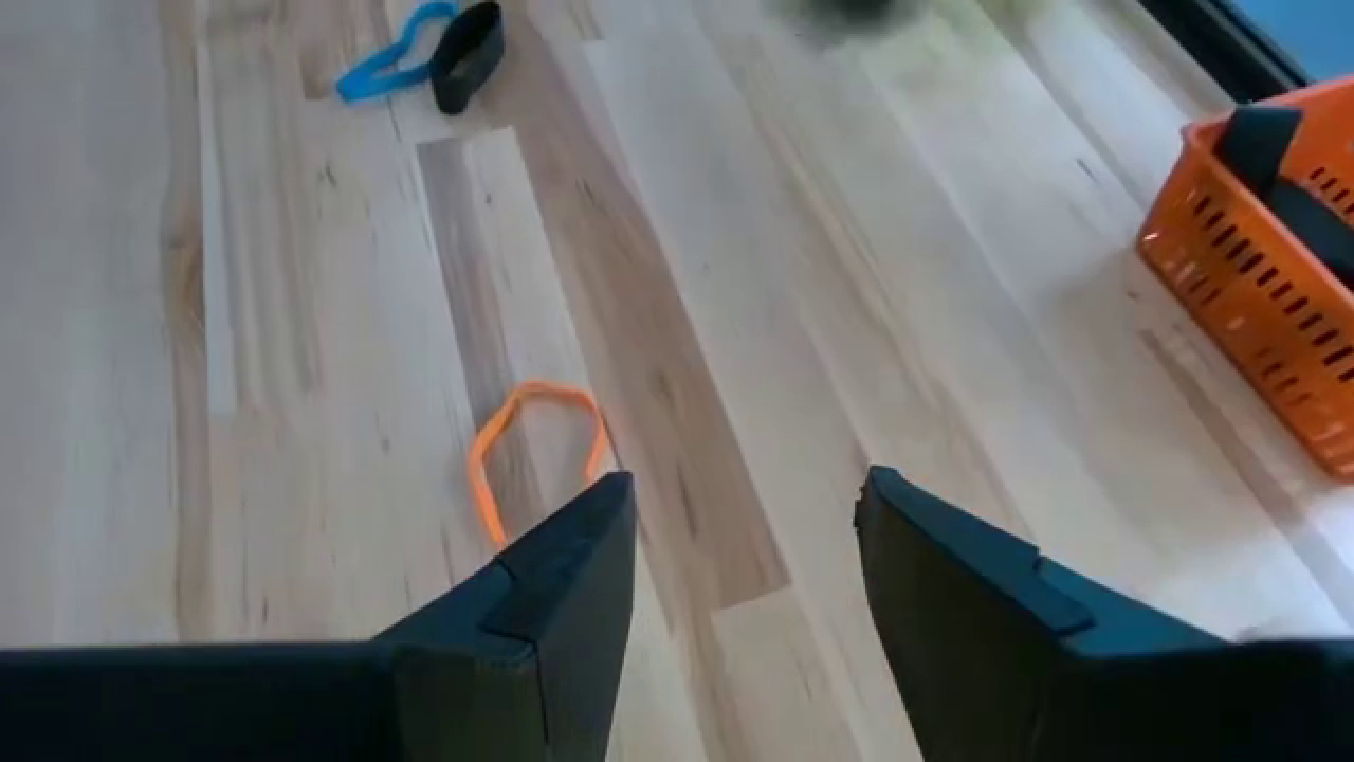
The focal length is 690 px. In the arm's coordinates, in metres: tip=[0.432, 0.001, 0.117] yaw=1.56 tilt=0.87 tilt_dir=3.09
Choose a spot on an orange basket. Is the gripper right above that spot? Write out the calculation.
Orange basket: at (1261, 295)
Spot straight below the gripper: (706, 628)
Offset right in the picture ≈ 0.207 m
Offset up in the picture ≈ 0.115 m
Picture right, in the arm's axes = (cos(yaw), sin(yaw)) = (cos(1.56), sin(1.56)) = (0.011, 1.000)
Picture up, in the arm's axes = (-sin(yaw), cos(yaw)) = (-1.000, 0.011)
Move = offset right * picture right + offset up * picture up = 0.207 * (0.011, 1.000) + 0.115 * (-1.000, 0.011) = (-0.113, 0.208) m
New position = tip + move = (0.432, 0.001) + (-0.113, 0.208) = (0.319, 0.209) m
Distance to move = sqrt((-0.113)^2 + 0.208^2) = 0.237 m
Lined up (within 0.02 m)? 0.237 >= 0.02, so no
